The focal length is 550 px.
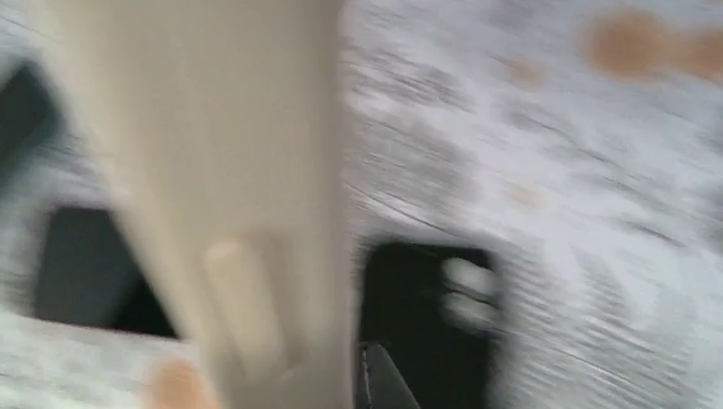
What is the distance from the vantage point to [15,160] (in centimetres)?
34.1

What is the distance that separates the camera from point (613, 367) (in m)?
0.267

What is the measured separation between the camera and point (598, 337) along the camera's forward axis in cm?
27.1

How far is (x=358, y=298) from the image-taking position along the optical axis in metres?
0.291

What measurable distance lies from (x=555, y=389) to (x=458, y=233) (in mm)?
87

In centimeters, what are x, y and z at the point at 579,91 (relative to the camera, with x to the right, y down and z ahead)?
(11.3, -5.9, 29.0)

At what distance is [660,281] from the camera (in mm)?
270

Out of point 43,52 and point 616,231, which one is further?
point 43,52

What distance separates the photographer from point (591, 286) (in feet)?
0.900

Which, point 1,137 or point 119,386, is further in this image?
point 1,137

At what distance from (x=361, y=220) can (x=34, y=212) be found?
217 millimetres

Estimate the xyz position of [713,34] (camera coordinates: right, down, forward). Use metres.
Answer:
(0.177, -0.086, 0.282)

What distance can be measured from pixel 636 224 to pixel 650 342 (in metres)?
0.056

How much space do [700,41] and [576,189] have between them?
0.098 metres

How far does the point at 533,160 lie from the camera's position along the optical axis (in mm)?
289

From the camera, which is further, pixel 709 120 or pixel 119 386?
pixel 119 386

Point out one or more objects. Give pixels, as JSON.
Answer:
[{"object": "case", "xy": [203, 67]}]

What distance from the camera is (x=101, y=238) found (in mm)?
320
